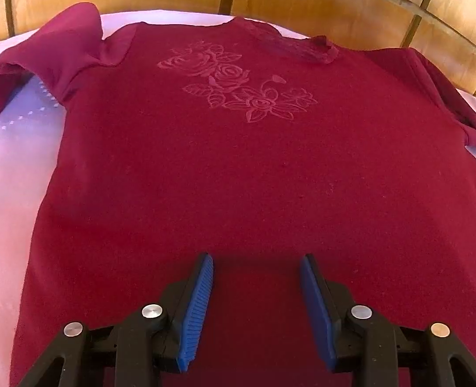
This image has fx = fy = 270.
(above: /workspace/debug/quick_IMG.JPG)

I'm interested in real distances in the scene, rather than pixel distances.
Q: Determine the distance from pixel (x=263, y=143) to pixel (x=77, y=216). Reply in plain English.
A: Measured point to point, pixel (x=263, y=143) and pixel (x=77, y=216) are 4.6 inches apart.
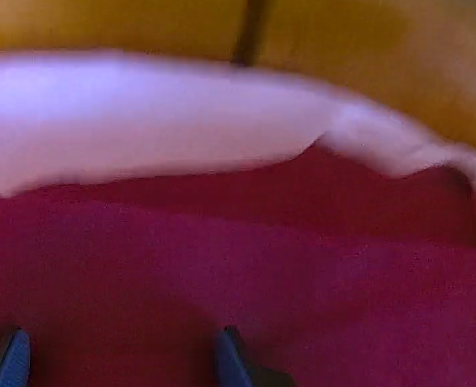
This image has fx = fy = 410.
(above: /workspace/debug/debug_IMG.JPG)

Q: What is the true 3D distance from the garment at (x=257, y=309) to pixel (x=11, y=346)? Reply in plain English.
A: Going straight from the garment at (x=257, y=309) to pixel (x=11, y=346) covers 3.3 inches.
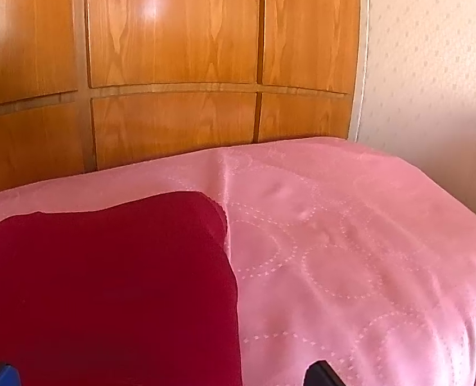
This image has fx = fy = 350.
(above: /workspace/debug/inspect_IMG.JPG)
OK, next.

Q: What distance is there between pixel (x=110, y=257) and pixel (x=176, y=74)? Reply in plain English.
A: Pixel (x=110, y=257) and pixel (x=176, y=74) sit about 20.2 inches from each other.
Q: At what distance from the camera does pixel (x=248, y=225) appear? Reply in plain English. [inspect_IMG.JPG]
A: From the lens, pixel (x=248, y=225) is about 16.8 inches away.
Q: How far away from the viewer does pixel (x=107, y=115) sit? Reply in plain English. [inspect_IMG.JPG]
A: The z-distance from the camera to pixel (x=107, y=115) is 23.6 inches.
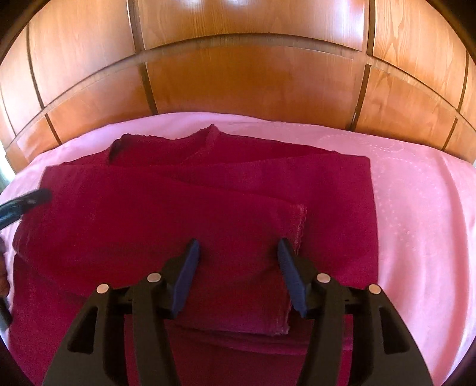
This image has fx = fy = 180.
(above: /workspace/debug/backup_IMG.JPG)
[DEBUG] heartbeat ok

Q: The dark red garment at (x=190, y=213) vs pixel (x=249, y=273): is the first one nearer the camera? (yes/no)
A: no
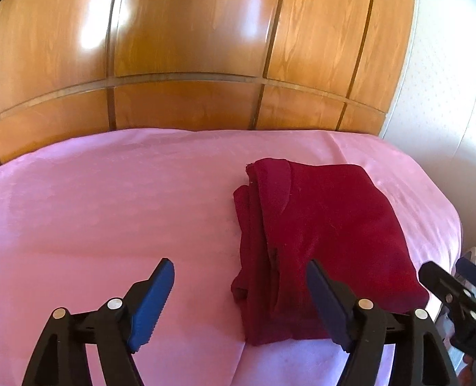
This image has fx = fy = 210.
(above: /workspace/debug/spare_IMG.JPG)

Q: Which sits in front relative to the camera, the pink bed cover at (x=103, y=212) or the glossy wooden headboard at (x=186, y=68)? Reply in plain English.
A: Depth-wise, of the pink bed cover at (x=103, y=212) and the glossy wooden headboard at (x=186, y=68), the nearer is the pink bed cover.
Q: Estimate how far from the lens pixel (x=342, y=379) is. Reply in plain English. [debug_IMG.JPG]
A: Pixel (x=342, y=379) is at a depth of 5.3 inches.
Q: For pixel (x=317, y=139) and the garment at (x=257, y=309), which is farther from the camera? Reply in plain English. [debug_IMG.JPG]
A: Ranking pixel (x=317, y=139) and the garment at (x=257, y=309) by depth, the farther comes out as pixel (x=317, y=139).
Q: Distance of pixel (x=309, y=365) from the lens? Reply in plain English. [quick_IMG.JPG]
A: The camera's distance to pixel (x=309, y=365) comes out to 3.8 inches.
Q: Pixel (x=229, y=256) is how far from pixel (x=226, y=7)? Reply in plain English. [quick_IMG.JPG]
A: Pixel (x=229, y=256) lies at a distance from pixel (x=226, y=7) of about 16.7 inches.
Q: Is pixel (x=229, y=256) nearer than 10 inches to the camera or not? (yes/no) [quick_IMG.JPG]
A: yes
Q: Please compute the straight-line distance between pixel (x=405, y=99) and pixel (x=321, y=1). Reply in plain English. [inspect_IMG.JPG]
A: In the real scene, pixel (x=405, y=99) and pixel (x=321, y=1) are separated by 12.7 inches, point to point.
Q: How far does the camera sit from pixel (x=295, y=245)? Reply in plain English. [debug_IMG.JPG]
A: Pixel (x=295, y=245) has a depth from the camera of 6.3 inches.
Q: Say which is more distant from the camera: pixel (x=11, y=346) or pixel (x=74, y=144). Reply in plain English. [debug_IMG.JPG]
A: From the camera's viewpoint, the farther of pixel (x=11, y=346) and pixel (x=74, y=144) is pixel (x=74, y=144).
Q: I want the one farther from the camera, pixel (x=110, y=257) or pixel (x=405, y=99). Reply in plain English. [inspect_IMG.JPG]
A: Between pixel (x=110, y=257) and pixel (x=405, y=99), the object deeper in the scene is pixel (x=405, y=99).
